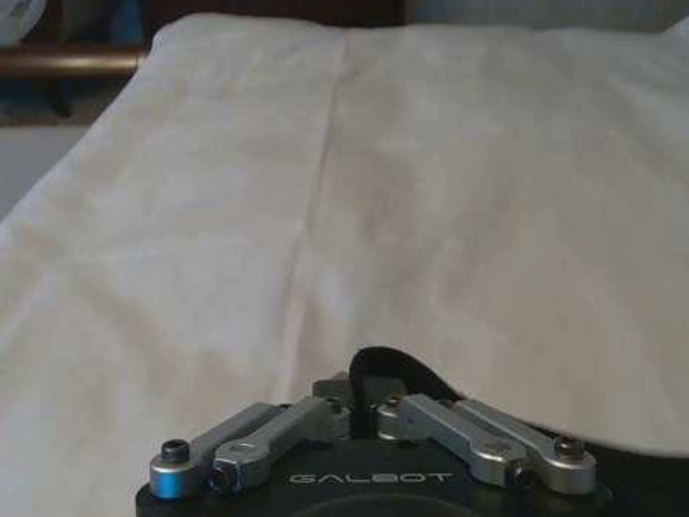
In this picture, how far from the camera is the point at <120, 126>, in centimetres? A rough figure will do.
72
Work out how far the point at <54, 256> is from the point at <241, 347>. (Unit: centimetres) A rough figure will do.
21
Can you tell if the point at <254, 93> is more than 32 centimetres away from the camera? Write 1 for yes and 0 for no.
1
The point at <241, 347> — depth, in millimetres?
363
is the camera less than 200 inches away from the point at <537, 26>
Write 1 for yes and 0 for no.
1
